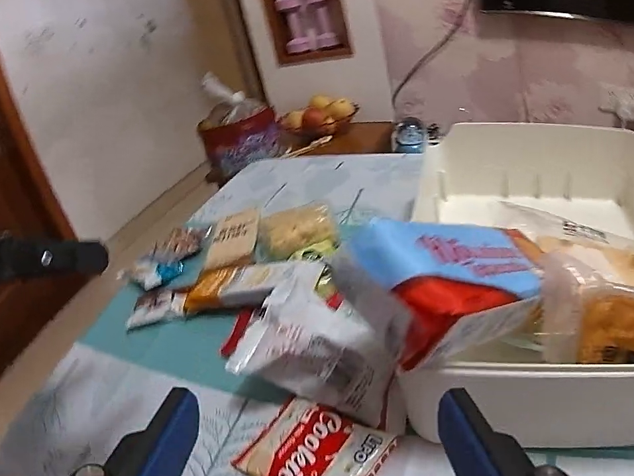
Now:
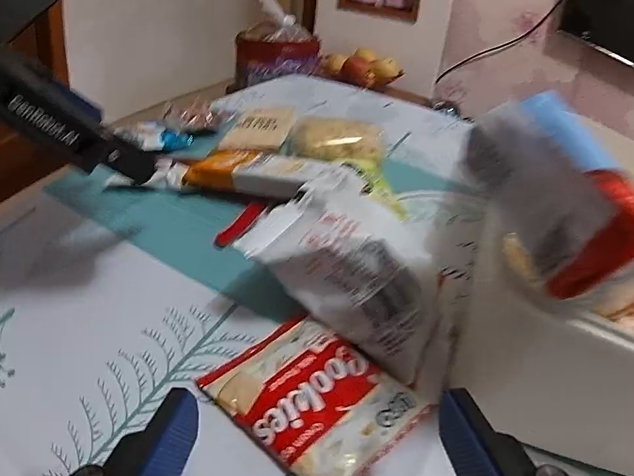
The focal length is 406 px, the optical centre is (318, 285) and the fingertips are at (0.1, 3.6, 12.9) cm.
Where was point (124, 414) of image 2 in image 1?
out of view
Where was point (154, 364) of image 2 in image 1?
[201, 459]
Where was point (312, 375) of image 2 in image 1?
[305, 439]
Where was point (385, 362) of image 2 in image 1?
[355, 415]
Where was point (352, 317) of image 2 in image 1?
[323, 390]
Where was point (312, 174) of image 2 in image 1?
[276, 278]
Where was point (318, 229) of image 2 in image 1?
[276, 341]
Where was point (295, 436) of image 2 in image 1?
out of view
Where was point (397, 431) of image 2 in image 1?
[375, 463]
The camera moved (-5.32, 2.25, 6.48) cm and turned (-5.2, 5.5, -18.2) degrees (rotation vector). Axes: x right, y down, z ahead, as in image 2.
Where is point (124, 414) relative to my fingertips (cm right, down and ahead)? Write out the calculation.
Same point in image 1: out of view, so can't triangulate
Depth ≈ 16.3 cm
Right of the camera ≈ -8.9 cm
Down from the camera ≈ 5.8 cm
Offset = (right, down, depth) - fingertips = (-8.9, 5.8, 16.3) - (0.1, 3.6, 12.9) = (-9.0, 2.2, 3.4) cm
Would the fingertips close on that exact spot? no
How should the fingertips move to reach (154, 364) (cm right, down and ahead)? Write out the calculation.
Same point in image 1: (201, 459)
Lens distortion: too large to triangulate
Depth ≈ 18.5 cm
Right of the camera ≈ -8.1 cm
Down from the camera ≈ 3.9 cm
Offset = (right, down, depth) - fingertips = (-8.1, 3.9, 18.5) - (0.1, 3.6, 12.9) = (-8.2, 0.3, 5.6) cm
Would the fingertips close on that exact spot? no
